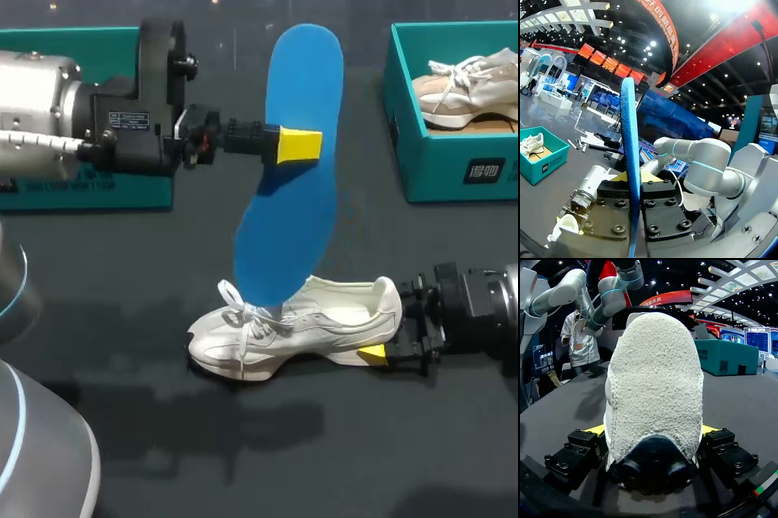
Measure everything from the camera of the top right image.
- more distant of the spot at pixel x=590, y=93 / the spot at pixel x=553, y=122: the spot at pixel x=590, y=93
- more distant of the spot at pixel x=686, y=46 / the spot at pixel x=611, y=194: the spot at pixel x=686, y=46
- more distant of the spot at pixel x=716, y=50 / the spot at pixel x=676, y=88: the spot at pixel x=676, y=88
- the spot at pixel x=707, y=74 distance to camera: 5.1 m
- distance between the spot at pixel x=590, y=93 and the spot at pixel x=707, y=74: 6.9 m
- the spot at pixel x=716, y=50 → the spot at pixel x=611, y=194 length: 5.0 m
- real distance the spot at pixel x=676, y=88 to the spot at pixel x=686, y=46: 3.2 m
